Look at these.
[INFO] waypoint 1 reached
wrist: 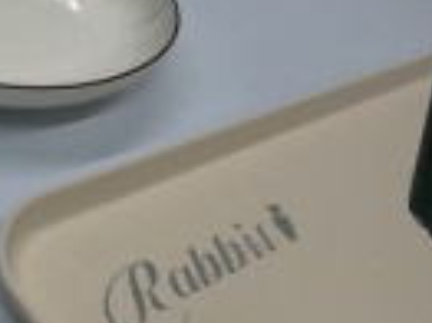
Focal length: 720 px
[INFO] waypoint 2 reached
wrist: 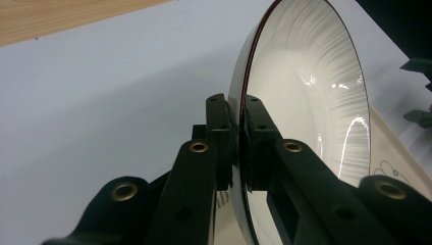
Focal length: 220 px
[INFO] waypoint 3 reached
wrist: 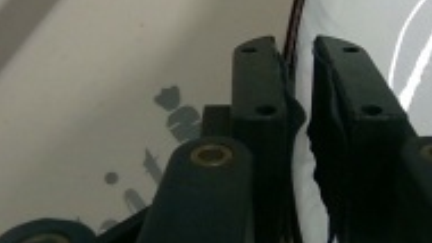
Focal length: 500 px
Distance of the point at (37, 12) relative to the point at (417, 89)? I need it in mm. I get 98 mm.
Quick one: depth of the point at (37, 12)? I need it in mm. 113 mm.
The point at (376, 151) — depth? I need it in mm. About 79 mm from the camera.
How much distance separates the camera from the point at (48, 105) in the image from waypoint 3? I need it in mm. Approximately 116 mm.
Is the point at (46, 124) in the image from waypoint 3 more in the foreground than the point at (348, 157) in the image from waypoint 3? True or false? False
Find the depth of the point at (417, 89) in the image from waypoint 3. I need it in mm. Maybe 131 mm.
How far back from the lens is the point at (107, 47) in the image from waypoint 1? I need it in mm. I'd estimate 375 mm.
